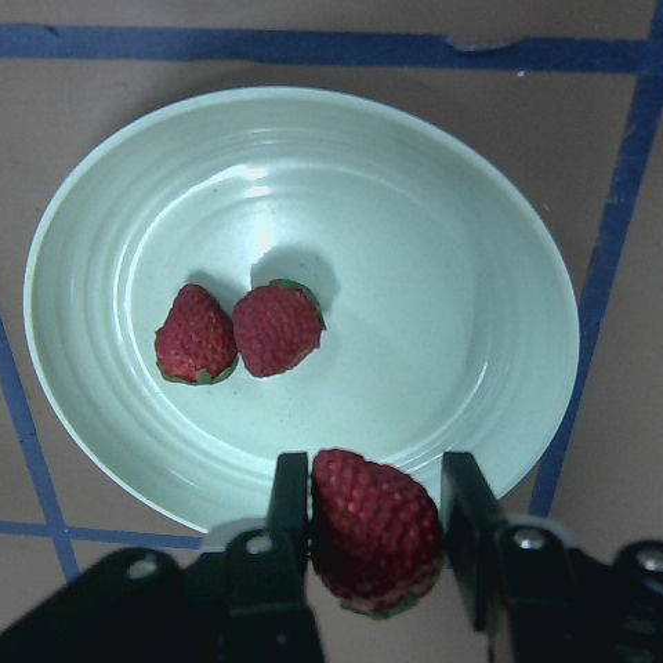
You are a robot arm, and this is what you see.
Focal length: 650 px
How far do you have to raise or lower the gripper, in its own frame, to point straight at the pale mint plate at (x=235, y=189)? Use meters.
Up: 0.072 m

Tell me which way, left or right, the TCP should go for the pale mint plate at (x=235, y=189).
Left

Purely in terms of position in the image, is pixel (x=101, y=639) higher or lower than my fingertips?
Lower

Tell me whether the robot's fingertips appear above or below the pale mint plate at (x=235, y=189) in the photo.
Below

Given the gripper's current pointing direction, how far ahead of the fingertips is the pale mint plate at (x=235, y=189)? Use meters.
0.071 m

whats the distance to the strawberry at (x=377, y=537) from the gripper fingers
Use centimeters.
3.1 cm

